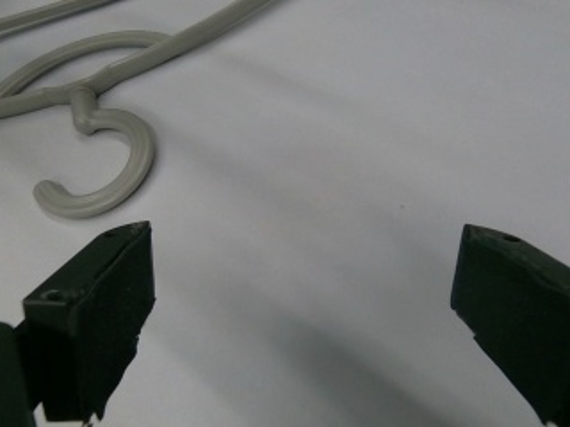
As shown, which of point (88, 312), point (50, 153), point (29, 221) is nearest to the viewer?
point (88, 312)

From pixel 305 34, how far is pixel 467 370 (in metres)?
0.196

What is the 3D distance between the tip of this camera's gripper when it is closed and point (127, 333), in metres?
0.053

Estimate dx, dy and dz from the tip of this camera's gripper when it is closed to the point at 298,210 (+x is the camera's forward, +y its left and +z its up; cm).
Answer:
(6.0, -0.3, 0.8)

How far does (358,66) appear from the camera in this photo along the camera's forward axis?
0.215 m

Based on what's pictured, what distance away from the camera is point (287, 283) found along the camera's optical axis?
0.156 metres

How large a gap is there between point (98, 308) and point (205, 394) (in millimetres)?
86

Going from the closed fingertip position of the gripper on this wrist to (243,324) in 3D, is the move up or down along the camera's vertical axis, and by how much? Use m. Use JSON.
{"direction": "down", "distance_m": 0.037}

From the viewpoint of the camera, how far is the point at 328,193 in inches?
6.91

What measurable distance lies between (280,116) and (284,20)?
0.082m

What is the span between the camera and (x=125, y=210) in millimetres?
180

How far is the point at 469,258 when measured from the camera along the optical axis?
3.54 inches

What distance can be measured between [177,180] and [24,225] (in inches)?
3.08

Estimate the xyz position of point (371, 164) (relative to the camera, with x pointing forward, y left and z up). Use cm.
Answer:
(18.1, -4.0, 2.3)

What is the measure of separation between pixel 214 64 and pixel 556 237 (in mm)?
191

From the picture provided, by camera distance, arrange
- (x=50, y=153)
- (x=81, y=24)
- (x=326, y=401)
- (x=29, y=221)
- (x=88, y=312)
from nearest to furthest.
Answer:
1. (x=88, y=312)
2. (x=326, y=401)
3. (x=29, y=221)
4. (x=50, y=153)
5. (x=81, y=24)

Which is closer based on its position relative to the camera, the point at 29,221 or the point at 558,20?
the point at 29,221

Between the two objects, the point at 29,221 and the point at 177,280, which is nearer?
the point at 177,280

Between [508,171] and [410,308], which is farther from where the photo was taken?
[508,171]

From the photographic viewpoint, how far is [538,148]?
7.00 inches

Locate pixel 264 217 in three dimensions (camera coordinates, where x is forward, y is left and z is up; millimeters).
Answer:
(172, 9, -2)

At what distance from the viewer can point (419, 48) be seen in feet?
0.716

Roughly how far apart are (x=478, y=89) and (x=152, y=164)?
0.168 m

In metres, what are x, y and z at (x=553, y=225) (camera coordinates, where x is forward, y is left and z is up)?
(0.159, -0.106, -0.005)

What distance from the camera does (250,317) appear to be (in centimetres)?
15.0

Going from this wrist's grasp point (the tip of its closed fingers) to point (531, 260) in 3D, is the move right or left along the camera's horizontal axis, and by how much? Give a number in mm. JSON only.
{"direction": "right", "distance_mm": 44}

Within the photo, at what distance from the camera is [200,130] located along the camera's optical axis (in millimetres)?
202
